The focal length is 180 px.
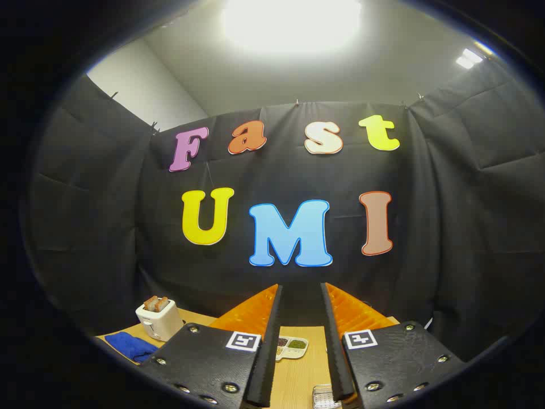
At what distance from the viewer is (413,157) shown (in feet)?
1.845

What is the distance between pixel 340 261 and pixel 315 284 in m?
0.141

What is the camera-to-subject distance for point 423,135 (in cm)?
53.8

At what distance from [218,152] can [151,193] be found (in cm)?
43.5

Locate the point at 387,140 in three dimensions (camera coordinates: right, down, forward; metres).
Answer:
(0.477, -0.327, 0.623)

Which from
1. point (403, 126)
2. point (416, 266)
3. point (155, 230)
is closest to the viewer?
point (416, 266)

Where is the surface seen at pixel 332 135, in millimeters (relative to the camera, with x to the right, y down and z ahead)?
(239, -332, 679)

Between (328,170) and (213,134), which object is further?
(213,134)

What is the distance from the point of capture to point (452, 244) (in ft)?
1.339

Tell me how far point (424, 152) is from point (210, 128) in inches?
39.17

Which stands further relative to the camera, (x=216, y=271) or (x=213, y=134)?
(x=213, y=134)

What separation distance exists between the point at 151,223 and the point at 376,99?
204.0 centimetres

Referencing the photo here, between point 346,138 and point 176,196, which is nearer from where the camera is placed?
point 346,138

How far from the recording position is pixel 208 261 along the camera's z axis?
69.4 centimetres

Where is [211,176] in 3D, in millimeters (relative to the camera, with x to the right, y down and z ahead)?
(-268, -138, 756)

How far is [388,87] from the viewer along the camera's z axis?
104.2 centimetres

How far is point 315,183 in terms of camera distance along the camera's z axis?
0.657m

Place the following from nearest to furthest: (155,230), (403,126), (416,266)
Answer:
(416,266), (403,126), (155,230)

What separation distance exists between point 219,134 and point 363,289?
0.992 metres

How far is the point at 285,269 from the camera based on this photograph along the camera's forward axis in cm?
63.6

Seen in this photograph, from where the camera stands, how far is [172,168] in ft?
2.635

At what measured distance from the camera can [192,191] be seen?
757mm

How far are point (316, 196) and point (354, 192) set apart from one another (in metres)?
0.144
